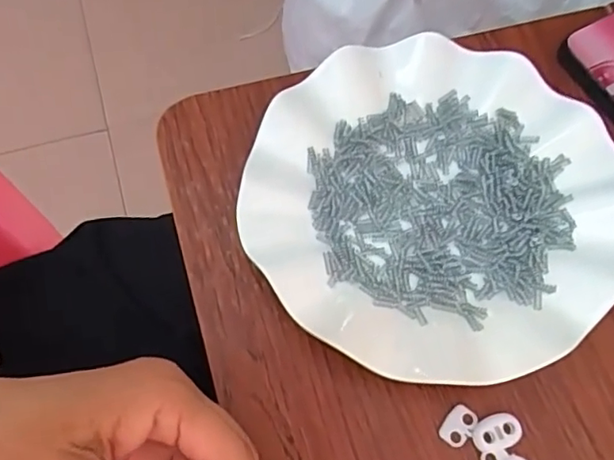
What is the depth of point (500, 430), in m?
0.260
